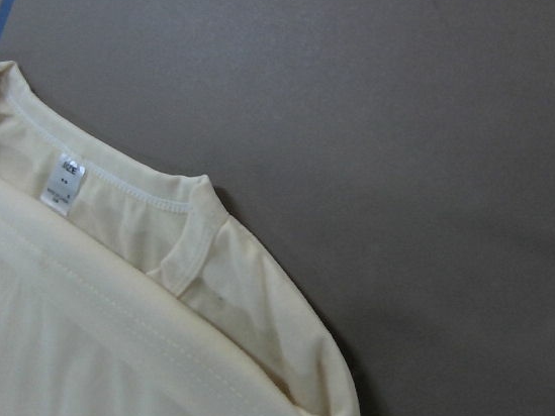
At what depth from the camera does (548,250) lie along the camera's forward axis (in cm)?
14.7

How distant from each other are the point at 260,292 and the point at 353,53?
100 millimetres

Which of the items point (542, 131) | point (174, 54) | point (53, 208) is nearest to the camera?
point (542, 131)

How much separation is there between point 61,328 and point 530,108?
0.725 feet

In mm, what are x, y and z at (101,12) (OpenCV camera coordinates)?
(-90, -100, 241)

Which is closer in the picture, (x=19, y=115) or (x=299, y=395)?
(x=299, y=395)

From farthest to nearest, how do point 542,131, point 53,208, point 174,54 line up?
point 53,208
point 174,54
point 542,131

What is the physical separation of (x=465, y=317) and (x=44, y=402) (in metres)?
0.194

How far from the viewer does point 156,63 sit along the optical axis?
22.3cm

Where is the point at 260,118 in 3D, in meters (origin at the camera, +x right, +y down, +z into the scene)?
(-0.007, -0.037, 0.196)

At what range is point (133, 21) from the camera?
0.759 feet

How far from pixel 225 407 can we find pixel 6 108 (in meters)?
0.201

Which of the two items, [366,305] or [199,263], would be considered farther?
[199,263]

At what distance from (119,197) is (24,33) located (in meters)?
0.122

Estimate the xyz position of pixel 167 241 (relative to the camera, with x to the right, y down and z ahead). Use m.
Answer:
(-0.048, 0.015, 0.207)

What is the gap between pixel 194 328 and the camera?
18.6 cm

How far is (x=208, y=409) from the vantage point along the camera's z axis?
0.592ft

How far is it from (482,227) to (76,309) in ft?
0.585

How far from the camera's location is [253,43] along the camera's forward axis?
0.201 metres

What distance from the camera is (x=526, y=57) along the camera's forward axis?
155 mm

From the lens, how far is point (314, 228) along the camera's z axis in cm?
18.1

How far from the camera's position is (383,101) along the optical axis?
17.5 centimetres
